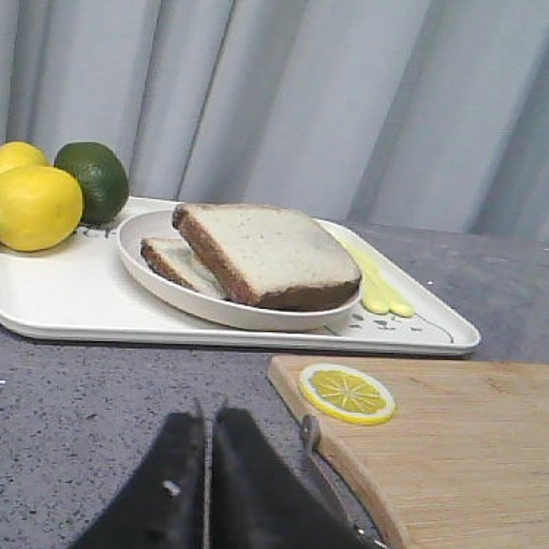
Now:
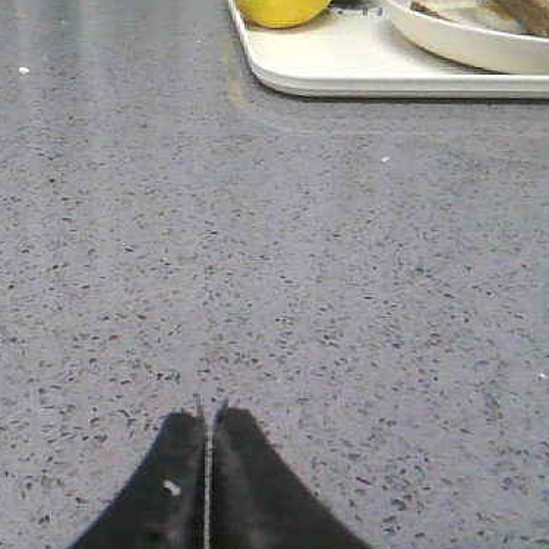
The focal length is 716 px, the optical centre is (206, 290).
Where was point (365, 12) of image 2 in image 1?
[107, 233]
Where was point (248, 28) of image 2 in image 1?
out of view
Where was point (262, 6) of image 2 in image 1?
[9, 235]
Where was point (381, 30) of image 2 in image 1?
[116, 259]
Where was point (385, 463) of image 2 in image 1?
out of view
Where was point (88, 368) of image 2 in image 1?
out of view
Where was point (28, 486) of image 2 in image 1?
out of view
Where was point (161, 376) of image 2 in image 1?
out of view
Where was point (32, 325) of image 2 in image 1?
out of view
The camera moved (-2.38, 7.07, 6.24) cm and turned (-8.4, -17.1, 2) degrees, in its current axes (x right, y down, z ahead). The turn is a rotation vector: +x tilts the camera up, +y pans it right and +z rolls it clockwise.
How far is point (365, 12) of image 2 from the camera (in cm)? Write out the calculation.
In image 1: (107, 233)
Lens distortion: small
With the camera's turn undone = (107, 233) rotated by (8.4, 17.1, -2) degrees = (319, 124)
Shift in y = 124 - 12 = 112 px
Pixels from centre = 124 - 290 = -166 px
Depth = (focal length * move down - pixels from centre * move ahead) / shift = (716 * 7.07 - (-166) * 6.24) / 112 = (5062.12 - (-1035.84)) / 112 = 6097.96 / 112 = 54.4 cm
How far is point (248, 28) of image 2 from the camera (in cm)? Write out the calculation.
In image 1: out of view, so can't triangulate
Depth by eye ≈ 49.5 cm
